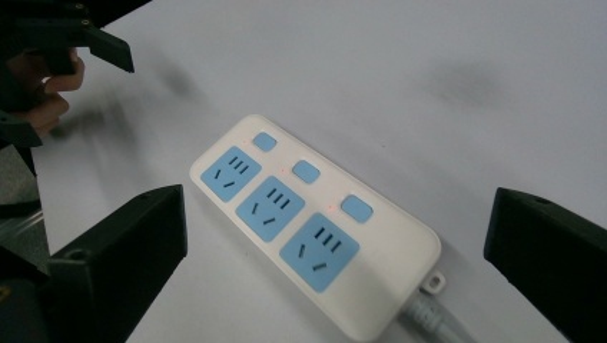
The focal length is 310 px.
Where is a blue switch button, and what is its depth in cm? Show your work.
Location: (355, 206)
Edge pixels: (345, 199), (368, 218)
Apparent size = sqrt((368 - 345)^2 + (218 - 199)^2) = 30 px
True size: about 1.8 cm
Depth = focal length * true size / apparent size = 310 * 1.8 / 30 = 18.6 cm
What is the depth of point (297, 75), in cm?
29.7
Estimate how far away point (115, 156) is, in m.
0.297
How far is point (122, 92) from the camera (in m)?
0.352
